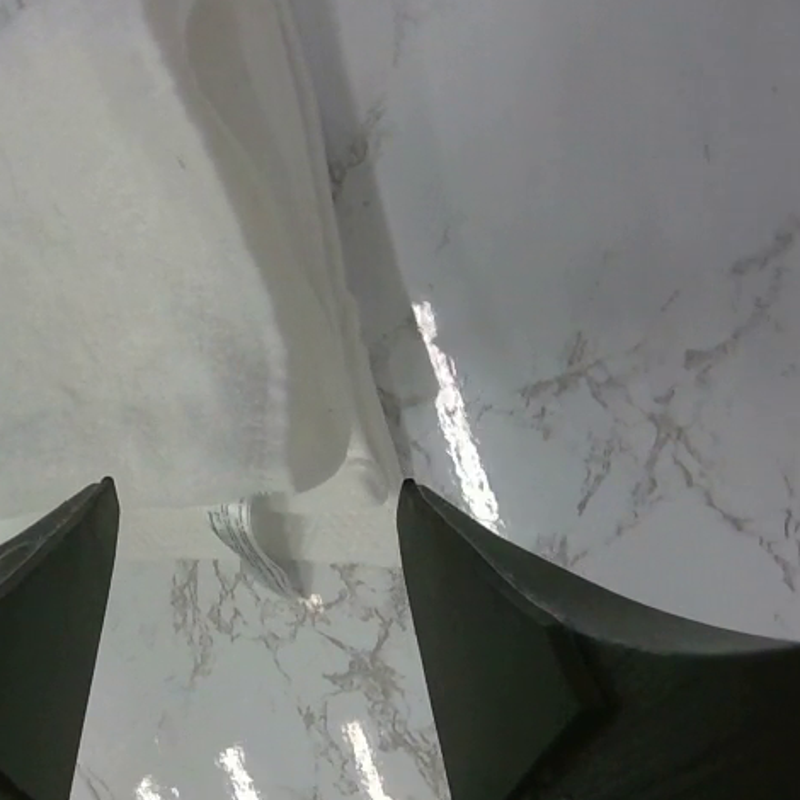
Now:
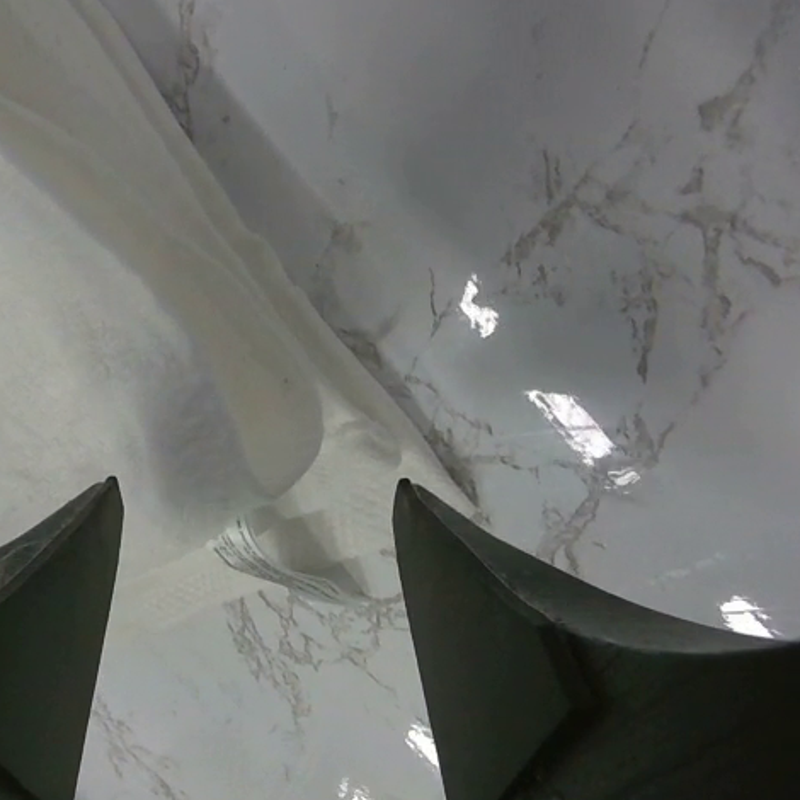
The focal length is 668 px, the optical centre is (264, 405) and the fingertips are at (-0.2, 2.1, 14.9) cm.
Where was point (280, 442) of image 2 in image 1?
[313, 451]
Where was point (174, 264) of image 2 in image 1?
[292, 294]
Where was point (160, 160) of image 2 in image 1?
[308, 213]
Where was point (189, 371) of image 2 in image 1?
[271, 374]
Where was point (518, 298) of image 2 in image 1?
[518, 421]
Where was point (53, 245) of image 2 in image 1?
[206, 237]
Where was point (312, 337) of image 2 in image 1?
[359, 385]
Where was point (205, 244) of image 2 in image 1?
[316, 287]
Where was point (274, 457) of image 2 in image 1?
[305, 461]
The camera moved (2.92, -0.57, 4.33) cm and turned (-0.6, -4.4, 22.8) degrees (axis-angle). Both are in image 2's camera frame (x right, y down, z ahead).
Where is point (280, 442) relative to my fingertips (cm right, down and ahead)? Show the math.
Match in image 1: (313, 451)
Lens distortion: small
Corrected for the turn = (313, 451) rotated by (0.6, 4.4, -22.8) degrees = (376, 412)
Parallax in x = 376 - 280 = 96 px
Pixels from centre = 376 - 264 = 112 px
Depth = (focal length * move right - pixels from centre * move ahead) / parallax = (668 * 2.92 - 112 * 4.33) / 96 = (1950.56 - 484.96) / 96 = 1465.6 / 96 = 15.3 cm
Right of the camera = (x - centre x) * depth / focal length = (280 - 264) * 15.3 / 668 = 0.4 cm
Down from the camera = (y - centre y) * depth / focal length = (442 - 405) * 15.3 / 668 = 0.8 cm
Offset = (right, down, depth) - fingertips = (0.4, 0.8, 15.3) - (-0.2, 2.1, 14.9) = (0.6, -1.3, 0.4) cm
If I closed now, would that point be between the fingertips? maybe
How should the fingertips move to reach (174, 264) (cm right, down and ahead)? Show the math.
Match in image 1: (292, 294)
Lens distortion: small
Corrected for the turn = (292, 294) rotated by (0.6, 4.4, -22.8) degrees = (295, 274)
Parallax in x = 295 - 174 = 121 px
Pixels from centre = 295 - 264 = 31 px
Depth = (focal length * move right - pixels from centre * move ahead) / parallax = (668 * 2.92 - 31 * 4.33) / 121 = (1950.56 - 134.23) / 121 = 1816.33 / 121 = 15.0 cm
Right of the camera = (x - centre x) * depth / focal length = (174 - 264) * 15.0 / 668 = -2.0 cm
Down from the camera = (y - centre y) * depth / focal length = (264 - 405) * 15.0 / 668 = -3.2 cm
Offset = (right, down, depth) - fingertips = (-2.0, -3.2, 15.0) - (-0.2, 2.1, 14.9) = (-1.8, -5.3, 0.1) cm
If I closed now, would that point be between the fingertips? no
